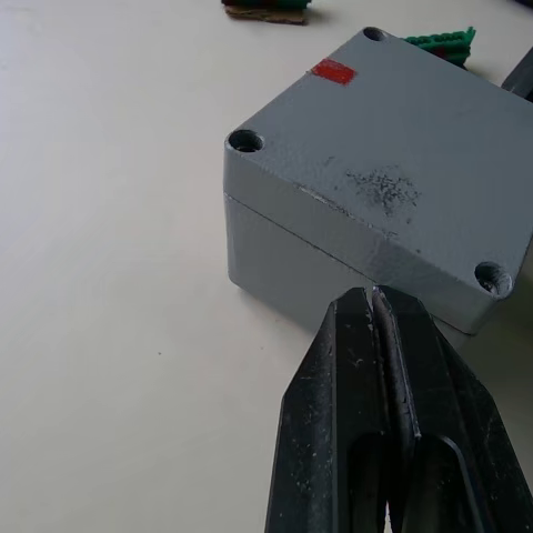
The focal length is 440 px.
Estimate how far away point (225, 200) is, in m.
0.110
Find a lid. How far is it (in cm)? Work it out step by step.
Pixel: (418, 144)
Edge pixels: (281, 94), (530, 235)
Size in the image = √((530 - 281)² + (235 - 94)²) = 286 px
Physical size ≈ 6.9 cm
Depth = focal length · physical size / size in the image = 440 · 6.9 / 286 = 10.6 cm
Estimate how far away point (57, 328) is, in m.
0.130
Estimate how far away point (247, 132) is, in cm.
10.1
